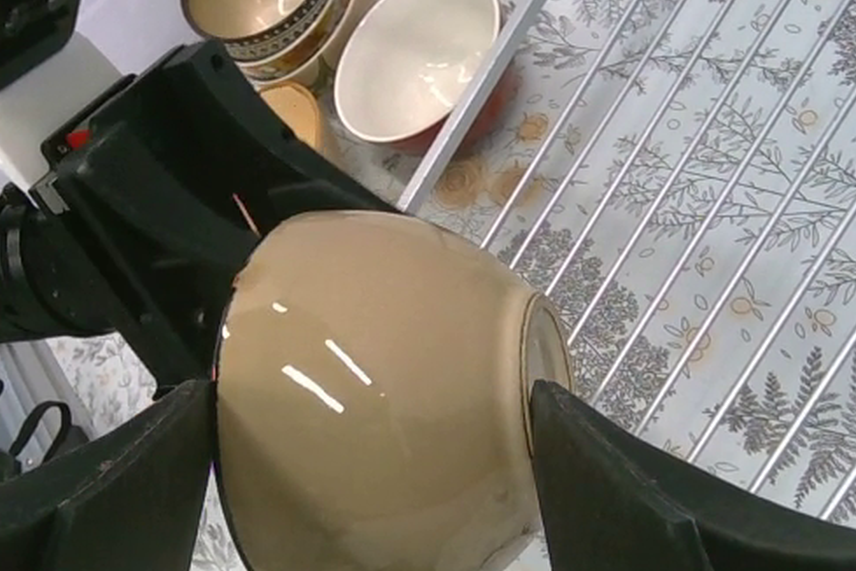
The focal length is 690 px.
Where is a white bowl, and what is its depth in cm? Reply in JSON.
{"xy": [415, 46], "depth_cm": 45.1}
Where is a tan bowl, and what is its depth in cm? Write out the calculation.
Position in the image: (380, 424)
Edge pixels: (216, 387), (529, 456)
Size in the image = √((529 − 216)² + (456 − 387)²) = 321 px
Real size ≈ 6.8 cm
Depth = focal length × real size / size in the image = 690 × 6.8 / 321 = 14.6 cm
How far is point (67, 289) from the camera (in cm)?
22.4
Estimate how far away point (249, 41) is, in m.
0.437
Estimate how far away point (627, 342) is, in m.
0.340
